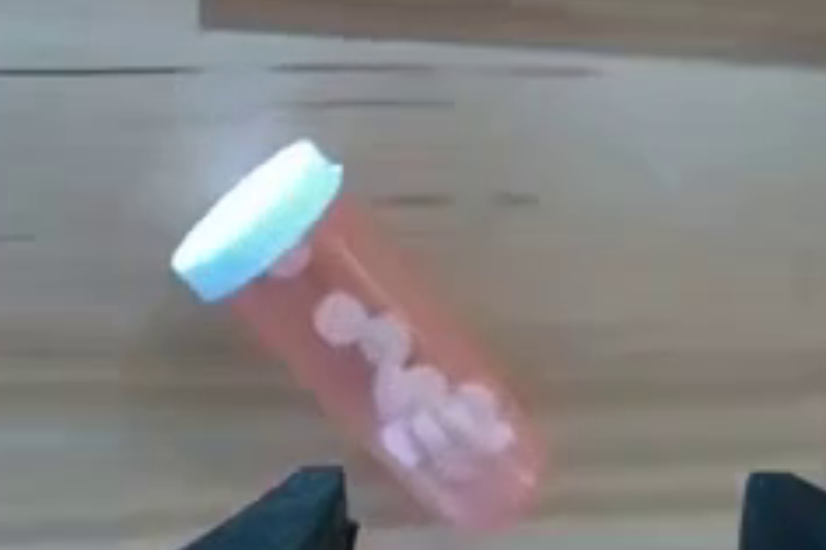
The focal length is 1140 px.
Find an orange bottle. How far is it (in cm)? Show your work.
Position in the image: (369, 366)
Endpoints: (226, 193), (537, 480)
Apparent size = sqrt((537 - 226)^2 + (480 - 193)^2) = 423 px
Real size ≈ 6.7 cm
Distance from the camera = focal length * real size / apparent size = 1140 * 6.7 / 423 = 18.1 cm
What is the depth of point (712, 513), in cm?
20.2
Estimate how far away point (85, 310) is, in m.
0.17
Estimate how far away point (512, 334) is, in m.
0.19
